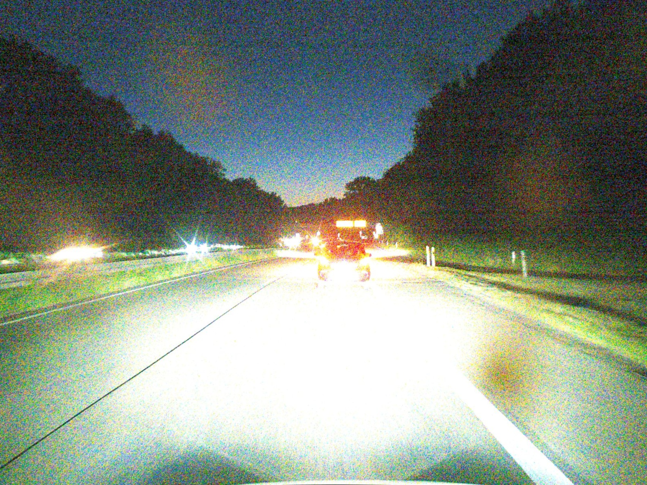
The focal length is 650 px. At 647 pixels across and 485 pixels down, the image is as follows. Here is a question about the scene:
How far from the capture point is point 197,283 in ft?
76.5

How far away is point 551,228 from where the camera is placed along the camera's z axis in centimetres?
4220

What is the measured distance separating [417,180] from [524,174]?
31.7m

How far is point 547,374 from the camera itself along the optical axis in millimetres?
7607

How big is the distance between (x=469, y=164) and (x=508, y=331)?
40.2m

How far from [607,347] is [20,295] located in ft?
39.3

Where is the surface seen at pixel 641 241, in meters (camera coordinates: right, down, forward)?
(17.00, -0.03, 34.63)

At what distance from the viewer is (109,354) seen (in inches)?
345

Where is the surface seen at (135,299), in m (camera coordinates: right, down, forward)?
(-4.85, 1.39, 16.94)

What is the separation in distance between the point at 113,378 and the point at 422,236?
69844 mm

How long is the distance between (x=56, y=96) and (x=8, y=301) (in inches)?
1818

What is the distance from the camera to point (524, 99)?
141 feet

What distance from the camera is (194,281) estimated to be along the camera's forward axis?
2449cm

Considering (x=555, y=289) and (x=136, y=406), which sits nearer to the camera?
(x=136, y=406)

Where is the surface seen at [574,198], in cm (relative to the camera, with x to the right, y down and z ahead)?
(1546, -260, 4006)

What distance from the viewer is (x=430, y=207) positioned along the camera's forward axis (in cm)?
6145

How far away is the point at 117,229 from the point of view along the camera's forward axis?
3053 inches

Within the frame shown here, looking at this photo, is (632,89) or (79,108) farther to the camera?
(79,108)

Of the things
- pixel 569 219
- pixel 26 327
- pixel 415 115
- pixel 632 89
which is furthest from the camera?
pixel 415 115

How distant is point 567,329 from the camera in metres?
11.8

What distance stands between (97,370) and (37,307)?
7.49 m

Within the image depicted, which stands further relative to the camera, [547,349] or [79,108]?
[79,108]

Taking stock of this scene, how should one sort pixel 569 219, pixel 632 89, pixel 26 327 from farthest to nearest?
pixel 569 219
pixel 632 89
pixel 26 327
